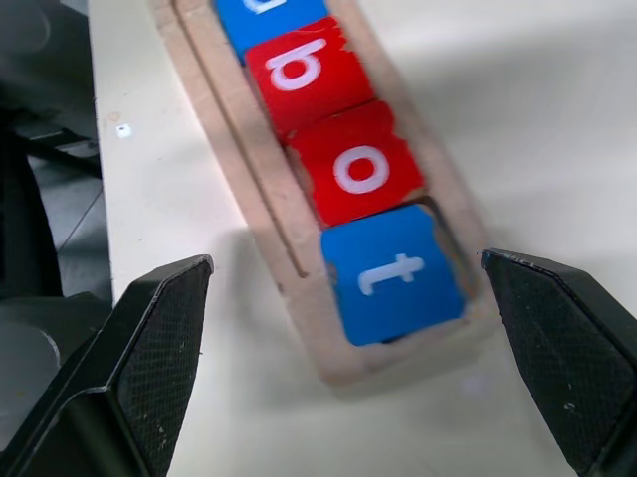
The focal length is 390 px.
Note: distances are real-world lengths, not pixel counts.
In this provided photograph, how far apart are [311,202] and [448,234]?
0.04 metres

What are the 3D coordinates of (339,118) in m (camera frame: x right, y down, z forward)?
(0.008, -0.035, 0.115)

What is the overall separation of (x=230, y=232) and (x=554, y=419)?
0.10 m

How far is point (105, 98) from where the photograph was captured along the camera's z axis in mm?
144

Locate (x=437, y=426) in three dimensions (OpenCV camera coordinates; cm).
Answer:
(3.4, 5.2, 10.7)

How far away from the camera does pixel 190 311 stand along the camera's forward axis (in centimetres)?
8.7

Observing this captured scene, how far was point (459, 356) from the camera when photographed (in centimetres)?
10.8

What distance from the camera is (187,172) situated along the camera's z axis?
0.14 metres

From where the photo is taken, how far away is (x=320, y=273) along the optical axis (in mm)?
112

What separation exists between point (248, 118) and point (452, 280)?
0.08 meters

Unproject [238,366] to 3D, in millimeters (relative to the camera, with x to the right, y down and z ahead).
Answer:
(-22, 39, 118)

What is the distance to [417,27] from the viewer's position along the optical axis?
0.13m

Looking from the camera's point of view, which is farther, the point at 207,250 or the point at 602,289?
the point at 207,250

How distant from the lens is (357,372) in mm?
109

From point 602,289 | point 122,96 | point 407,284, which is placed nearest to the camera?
point 602,289

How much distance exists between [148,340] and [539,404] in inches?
3.05

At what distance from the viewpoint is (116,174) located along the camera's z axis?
0.449ft

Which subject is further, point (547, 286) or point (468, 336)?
point (468, 336)

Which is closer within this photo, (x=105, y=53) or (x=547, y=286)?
(x=547, y=286)

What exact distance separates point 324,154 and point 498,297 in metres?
0.06

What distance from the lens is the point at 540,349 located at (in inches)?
3.10

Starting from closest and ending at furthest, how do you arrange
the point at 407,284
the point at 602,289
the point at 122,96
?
the point at 602,289
the point at 407,284
the point at 122,96

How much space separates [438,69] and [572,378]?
0.327 ft
